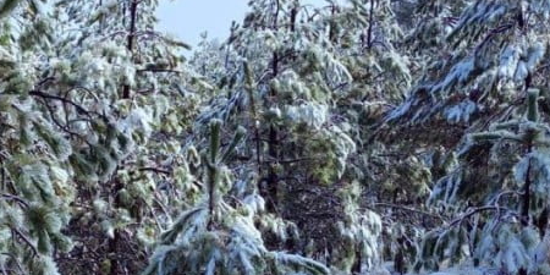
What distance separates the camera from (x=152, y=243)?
8.75 meters

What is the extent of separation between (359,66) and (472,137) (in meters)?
6.50

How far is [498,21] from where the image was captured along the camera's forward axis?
8.94 metres

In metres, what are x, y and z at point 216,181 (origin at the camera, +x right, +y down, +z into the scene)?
(-0.52, 0.40, 5.91)

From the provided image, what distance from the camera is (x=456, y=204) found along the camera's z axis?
838 centimetres

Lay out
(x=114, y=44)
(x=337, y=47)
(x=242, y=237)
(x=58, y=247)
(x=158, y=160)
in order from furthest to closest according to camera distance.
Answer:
(x=337, y=47) → (x=158, y=160) → (x=114, y=44) → (x=242, y=237) → (x=58, y=247)

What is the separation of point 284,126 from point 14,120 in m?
6.55

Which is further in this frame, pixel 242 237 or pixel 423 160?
pixel 423 160

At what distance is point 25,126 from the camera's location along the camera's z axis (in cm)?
428

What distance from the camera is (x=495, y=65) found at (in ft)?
29.1

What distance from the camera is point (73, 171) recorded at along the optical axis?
224 inches

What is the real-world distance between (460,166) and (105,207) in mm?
4676

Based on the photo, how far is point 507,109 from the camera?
8.49 metres

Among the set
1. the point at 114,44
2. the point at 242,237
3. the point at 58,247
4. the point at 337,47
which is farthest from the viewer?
the point at 337,47

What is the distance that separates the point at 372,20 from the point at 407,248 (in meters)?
5.17

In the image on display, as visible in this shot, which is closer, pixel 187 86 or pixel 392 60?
pixel 187 86

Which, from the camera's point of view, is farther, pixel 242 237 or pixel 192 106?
pixel 192 106

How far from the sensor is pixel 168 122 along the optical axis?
9718mm

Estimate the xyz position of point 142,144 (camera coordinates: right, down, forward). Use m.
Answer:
(-1.82, 0.10, 9.14)

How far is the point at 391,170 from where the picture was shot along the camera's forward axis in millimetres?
13407

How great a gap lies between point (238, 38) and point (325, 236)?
3671 millimetres

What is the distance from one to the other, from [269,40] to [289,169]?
2381 millimetres

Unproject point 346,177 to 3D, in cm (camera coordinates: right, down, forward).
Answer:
(140, 79, 1270)
